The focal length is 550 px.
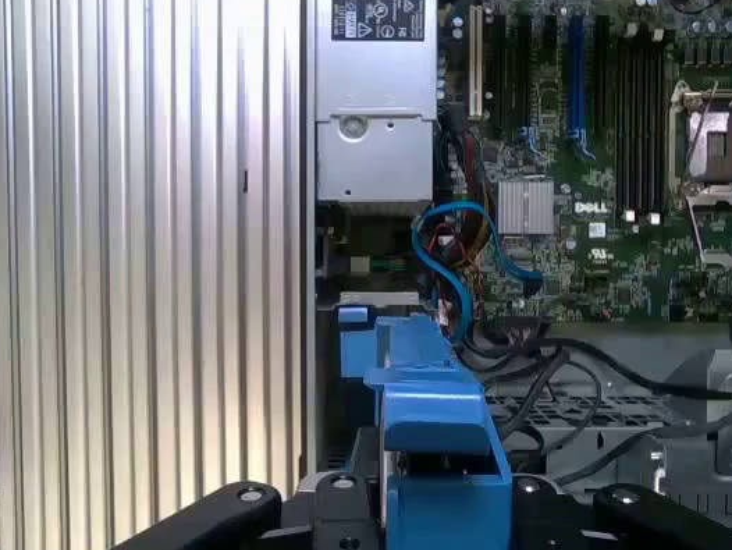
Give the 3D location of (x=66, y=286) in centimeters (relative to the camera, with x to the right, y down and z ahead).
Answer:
(-25.2, 0.9, 46.3)

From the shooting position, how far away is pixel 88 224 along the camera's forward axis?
46.0 centimetres

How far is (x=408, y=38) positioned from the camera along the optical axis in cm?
29.6

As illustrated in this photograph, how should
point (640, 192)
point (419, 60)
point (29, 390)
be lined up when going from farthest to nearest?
point (29, 390)
point (640, 192)
point (419, 60)

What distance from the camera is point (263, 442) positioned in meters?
0.464

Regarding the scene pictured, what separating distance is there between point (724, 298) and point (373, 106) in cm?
33.8

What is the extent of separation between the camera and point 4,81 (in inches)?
18.11

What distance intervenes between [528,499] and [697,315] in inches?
16.16

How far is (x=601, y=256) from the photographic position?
0.442m

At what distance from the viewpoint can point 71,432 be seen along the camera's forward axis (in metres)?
0.464

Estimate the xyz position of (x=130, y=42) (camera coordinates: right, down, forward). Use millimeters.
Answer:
(-197, -194, 460)

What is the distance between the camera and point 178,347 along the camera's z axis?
46.3 cm

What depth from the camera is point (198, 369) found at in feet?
1.521

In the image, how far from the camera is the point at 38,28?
46.0 centimetres

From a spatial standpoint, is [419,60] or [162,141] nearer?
[419,60]

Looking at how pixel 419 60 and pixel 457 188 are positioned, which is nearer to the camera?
pixel 419 60

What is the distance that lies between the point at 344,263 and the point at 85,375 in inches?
10.91

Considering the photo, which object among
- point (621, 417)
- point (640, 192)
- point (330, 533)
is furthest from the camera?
point (640, 192)

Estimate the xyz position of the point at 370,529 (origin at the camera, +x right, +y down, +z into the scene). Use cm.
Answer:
(0.1, 4.4, 9.4)

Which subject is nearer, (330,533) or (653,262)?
(330,533)

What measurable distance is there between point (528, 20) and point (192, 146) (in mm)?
290

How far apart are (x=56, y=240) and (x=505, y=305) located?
1.241 ft

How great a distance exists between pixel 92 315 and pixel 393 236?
260 millimetres
